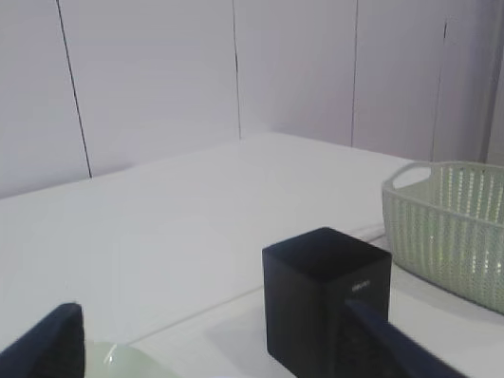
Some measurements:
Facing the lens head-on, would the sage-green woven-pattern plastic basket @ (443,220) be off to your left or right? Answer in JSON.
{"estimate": "left"}
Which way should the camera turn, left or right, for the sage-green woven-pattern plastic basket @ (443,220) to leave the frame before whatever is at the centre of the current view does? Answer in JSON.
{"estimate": "left"}
